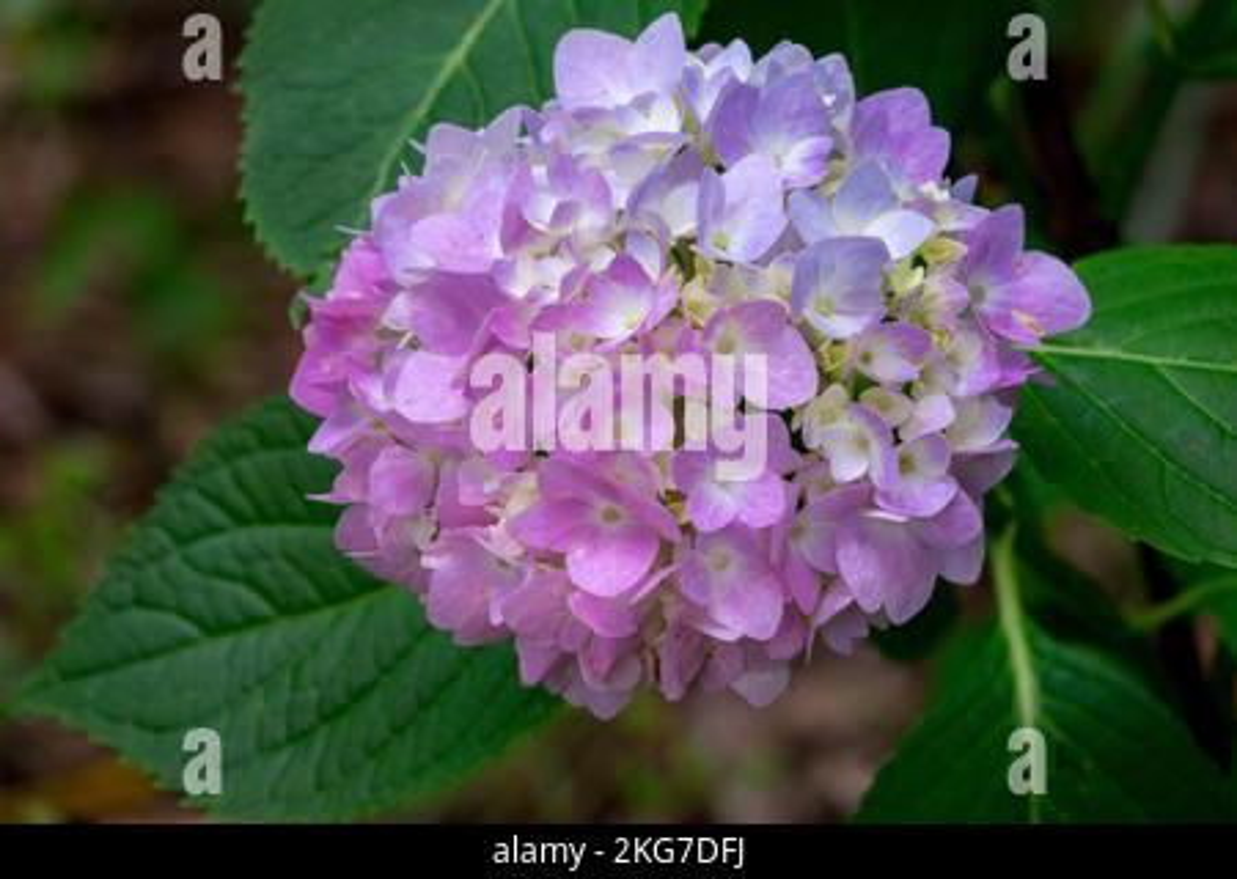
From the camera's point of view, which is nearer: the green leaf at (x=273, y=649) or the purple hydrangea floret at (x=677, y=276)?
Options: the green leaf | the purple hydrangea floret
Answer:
the purple hydrangea floret
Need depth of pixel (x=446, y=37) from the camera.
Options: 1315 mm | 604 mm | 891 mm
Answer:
604 mm
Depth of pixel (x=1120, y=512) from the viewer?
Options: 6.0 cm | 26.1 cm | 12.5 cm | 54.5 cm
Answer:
54.5 cm
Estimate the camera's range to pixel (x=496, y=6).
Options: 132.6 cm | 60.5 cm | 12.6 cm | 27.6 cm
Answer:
60.5 cm
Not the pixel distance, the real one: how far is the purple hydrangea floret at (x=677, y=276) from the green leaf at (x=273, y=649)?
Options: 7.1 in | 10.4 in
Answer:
7.1 in
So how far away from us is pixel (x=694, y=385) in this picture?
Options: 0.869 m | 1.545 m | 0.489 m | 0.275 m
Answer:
0.489 m
